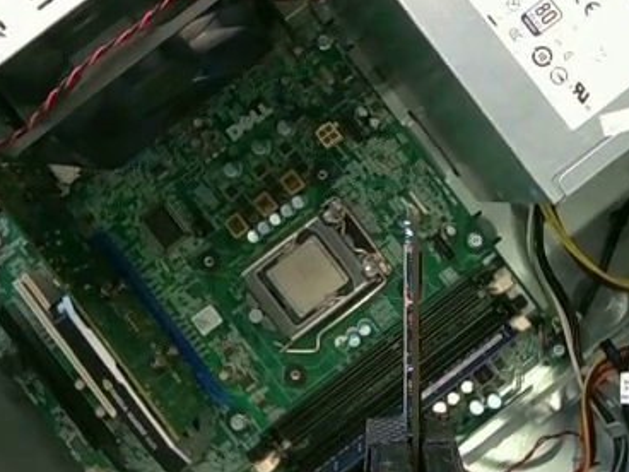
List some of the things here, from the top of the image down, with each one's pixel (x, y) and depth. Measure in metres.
1. silver computer processor: [329, 267], 0.353 m
2. blue plastic part: [135, 283], 0.348 m

